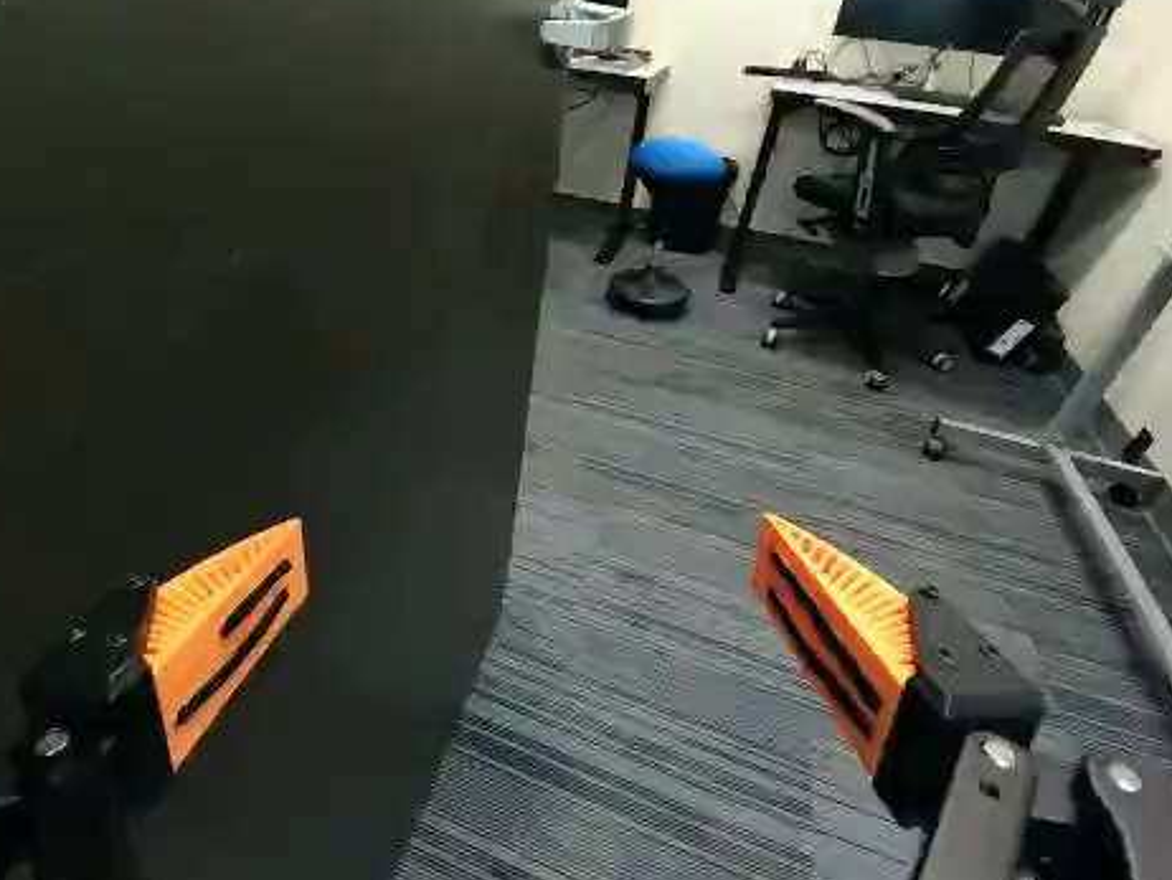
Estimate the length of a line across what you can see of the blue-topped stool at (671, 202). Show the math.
Real span: about 61.9 cm
Edges: (636, 312), (691, 141)
Span in pixels = sqrt((691 - 636)^2 + (312 - 141)^2) = 180 px
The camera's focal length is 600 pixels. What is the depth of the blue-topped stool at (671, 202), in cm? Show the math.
Distance from the camera = focal length * real span / span in pixels = 600 * 61.9 / 180 = 206.3 cm
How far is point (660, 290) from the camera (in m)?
2.373
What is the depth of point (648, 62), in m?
2.609
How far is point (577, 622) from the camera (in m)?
1.187
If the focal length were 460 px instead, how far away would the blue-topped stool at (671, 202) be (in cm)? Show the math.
Distance from the camera = focal length * real span / span in pixels = 460 * 61.9 / 180 = 158.2 cm
